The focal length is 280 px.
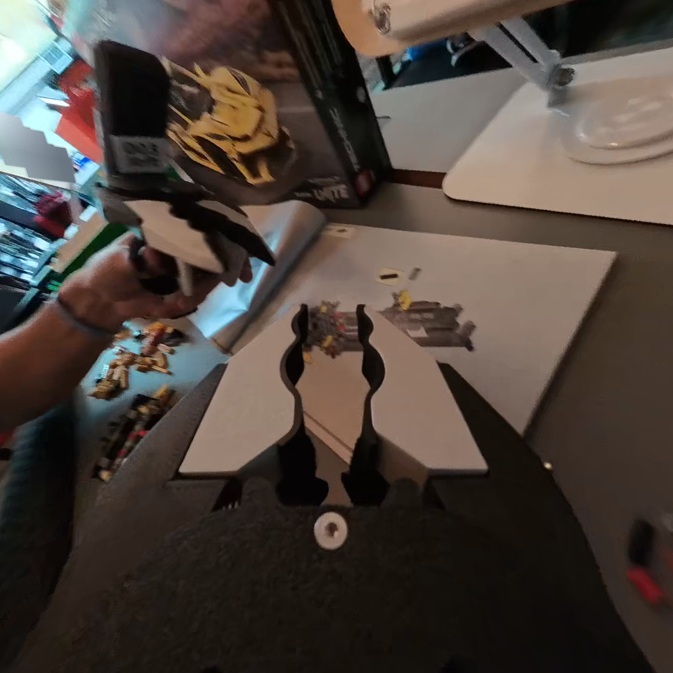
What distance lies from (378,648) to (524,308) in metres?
0.190

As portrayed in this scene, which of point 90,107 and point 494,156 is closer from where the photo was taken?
point 494,156

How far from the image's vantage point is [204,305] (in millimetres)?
372

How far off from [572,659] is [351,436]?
0.523ft

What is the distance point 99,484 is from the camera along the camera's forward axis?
0.306m

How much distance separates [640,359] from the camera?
0.141 meters

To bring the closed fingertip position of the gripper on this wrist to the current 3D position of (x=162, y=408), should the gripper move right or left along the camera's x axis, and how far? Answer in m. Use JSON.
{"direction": "left", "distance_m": 0.174}

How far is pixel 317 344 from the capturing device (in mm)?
249

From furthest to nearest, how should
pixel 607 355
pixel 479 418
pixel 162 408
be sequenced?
pixel 162 408, pixel 607 355, pixel 479 418

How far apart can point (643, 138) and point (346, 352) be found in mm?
244

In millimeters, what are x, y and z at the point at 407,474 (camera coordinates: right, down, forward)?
(17, 32, 66)

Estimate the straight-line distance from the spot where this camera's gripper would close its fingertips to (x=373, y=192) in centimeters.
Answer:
22.6

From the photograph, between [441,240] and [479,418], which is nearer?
[479,418]

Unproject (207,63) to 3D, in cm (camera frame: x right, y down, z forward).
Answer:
(-12.0, -25.5, 26.4)

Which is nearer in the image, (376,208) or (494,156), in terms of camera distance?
(494,156)

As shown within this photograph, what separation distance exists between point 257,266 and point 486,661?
1.055ft

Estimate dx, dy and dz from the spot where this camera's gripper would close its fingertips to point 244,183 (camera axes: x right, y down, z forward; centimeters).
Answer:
(-13.4, -21.0, 26.3)

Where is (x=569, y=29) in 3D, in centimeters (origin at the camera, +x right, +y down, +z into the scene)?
(91.2, -120.1, 110.5)

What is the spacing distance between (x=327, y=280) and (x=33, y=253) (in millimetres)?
4347

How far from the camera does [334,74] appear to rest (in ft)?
0.788

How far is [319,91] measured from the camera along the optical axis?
0.236m

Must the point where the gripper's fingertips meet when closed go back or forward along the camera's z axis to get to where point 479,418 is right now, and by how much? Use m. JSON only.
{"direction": "back", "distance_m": 0.077}

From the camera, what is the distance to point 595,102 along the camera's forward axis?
0.220m

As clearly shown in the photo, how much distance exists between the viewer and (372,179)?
311mm

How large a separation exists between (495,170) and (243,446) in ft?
0.960

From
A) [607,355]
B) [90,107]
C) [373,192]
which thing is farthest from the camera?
[90,107]

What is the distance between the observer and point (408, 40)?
17.2 cm
